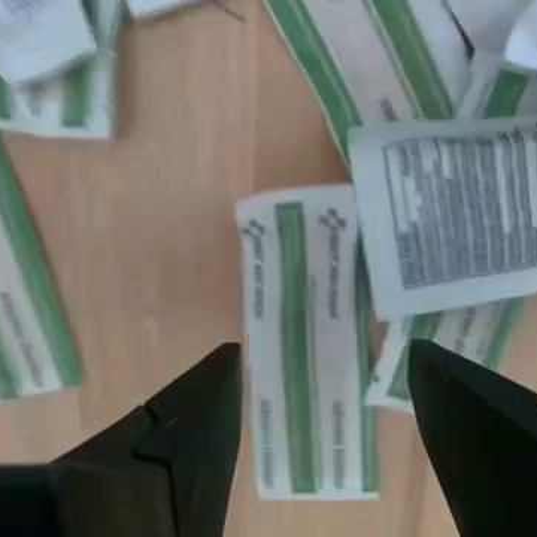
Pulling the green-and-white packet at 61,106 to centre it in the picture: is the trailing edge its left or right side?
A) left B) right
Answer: A
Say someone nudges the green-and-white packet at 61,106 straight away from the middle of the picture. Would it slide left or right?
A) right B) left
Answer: B
